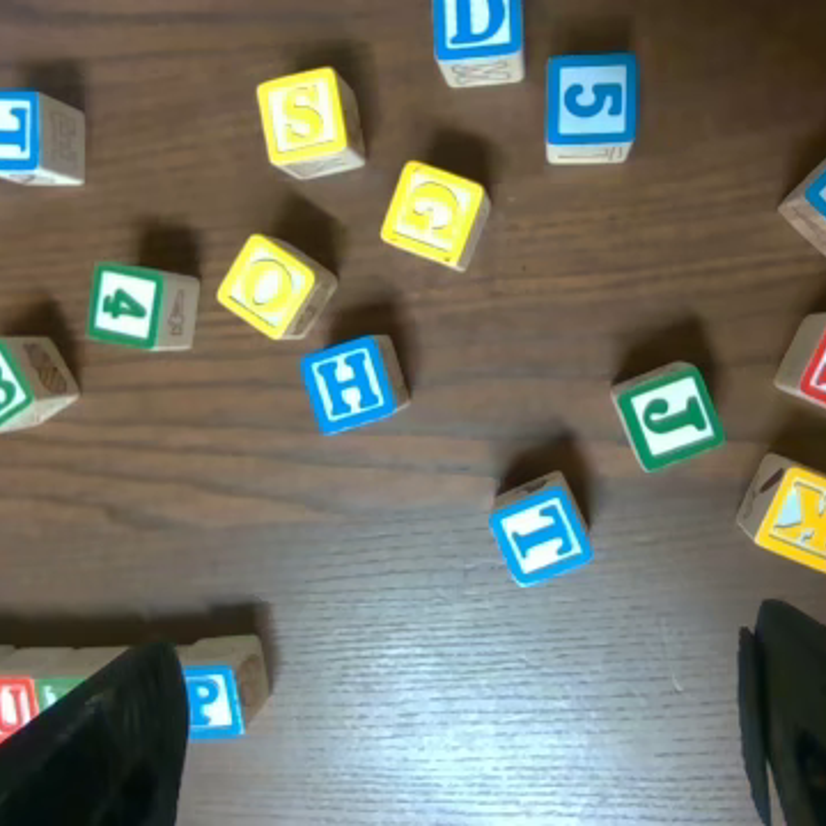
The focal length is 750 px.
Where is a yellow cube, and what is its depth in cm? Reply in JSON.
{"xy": [306, 102], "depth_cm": 27.0}
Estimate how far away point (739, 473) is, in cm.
28.9
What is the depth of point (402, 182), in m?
0.266
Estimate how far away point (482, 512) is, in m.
0.305
